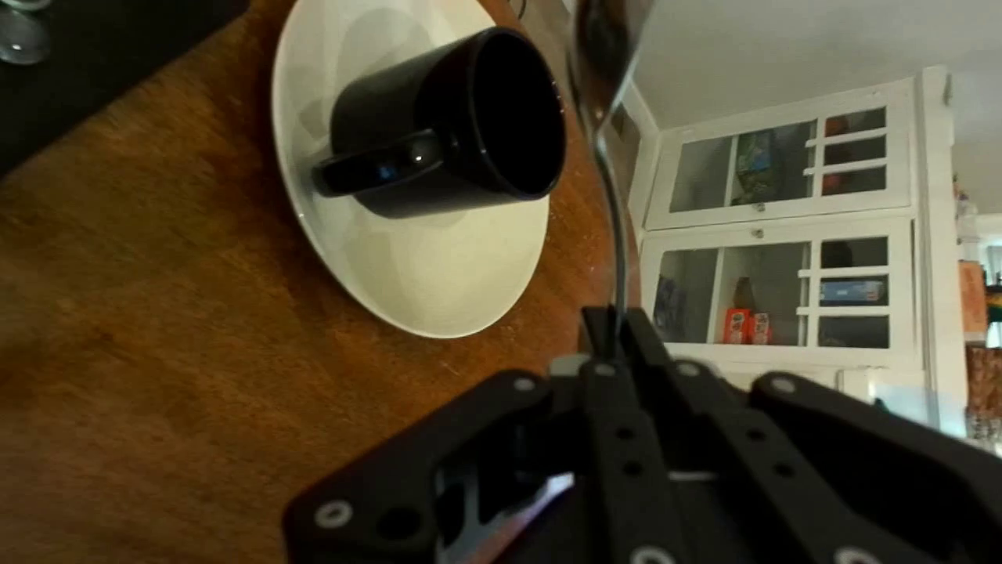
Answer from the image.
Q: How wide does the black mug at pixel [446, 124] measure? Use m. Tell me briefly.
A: Just about 0.076 metres.
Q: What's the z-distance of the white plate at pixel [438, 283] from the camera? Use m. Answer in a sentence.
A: Its depth is about 0.354 metres.
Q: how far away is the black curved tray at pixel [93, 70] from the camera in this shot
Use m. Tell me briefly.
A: Close to 0.205 metres.
